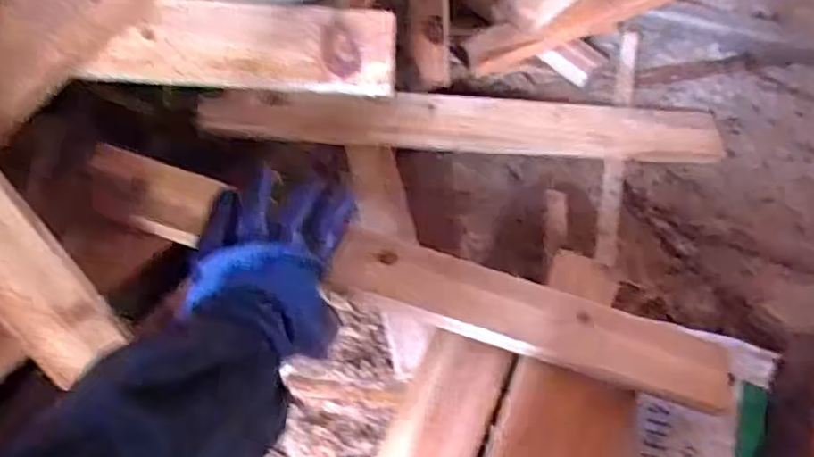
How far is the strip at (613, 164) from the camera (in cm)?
65.4
